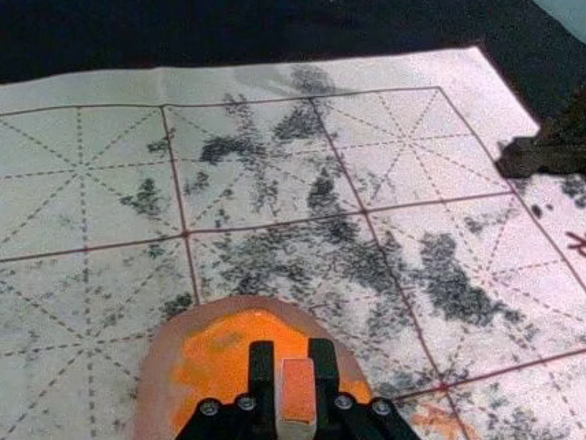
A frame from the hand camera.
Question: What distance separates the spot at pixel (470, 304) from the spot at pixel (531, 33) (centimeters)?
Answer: My estimate is 28.7cm.

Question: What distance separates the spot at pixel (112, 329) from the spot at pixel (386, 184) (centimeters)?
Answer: My estimate is 17.0cm.

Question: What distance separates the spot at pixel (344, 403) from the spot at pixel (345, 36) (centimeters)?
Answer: My estimate is 32.3cm.

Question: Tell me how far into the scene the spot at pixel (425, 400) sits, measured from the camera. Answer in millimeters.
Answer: I'd say 239mm.

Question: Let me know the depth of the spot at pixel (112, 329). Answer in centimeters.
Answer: About 23.8cm.

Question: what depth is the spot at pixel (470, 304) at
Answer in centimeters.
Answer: Approximately 27.3cm.

